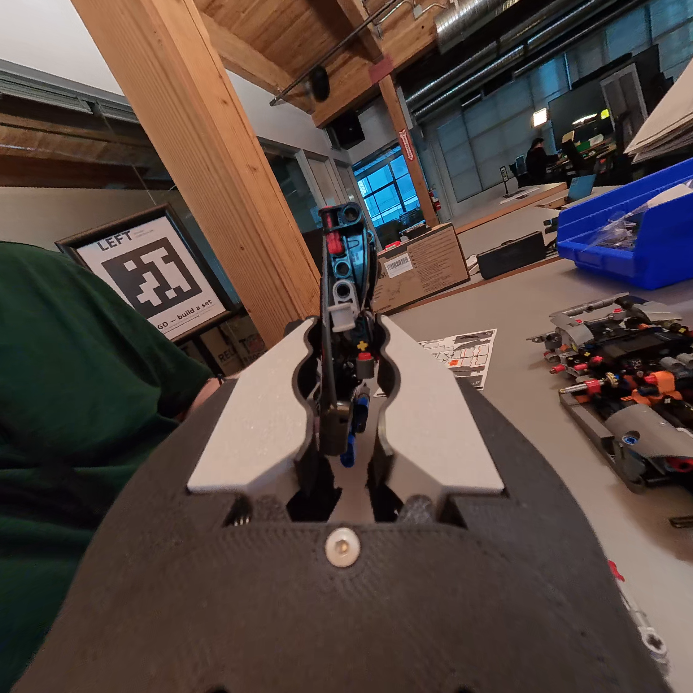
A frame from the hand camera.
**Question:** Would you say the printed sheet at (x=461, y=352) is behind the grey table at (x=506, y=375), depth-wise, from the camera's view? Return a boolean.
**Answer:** True

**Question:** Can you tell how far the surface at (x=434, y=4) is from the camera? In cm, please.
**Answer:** Around 370.8 centimeters

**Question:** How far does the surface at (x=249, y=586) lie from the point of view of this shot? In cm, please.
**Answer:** Around 4.5 centimeters

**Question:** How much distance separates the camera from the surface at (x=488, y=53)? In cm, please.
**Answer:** Around 456.8 centimeters

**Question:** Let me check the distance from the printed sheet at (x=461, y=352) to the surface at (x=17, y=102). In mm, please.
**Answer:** Around 3424 millimeters

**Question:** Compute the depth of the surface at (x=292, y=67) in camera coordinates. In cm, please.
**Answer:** Around 394.0 centimeters

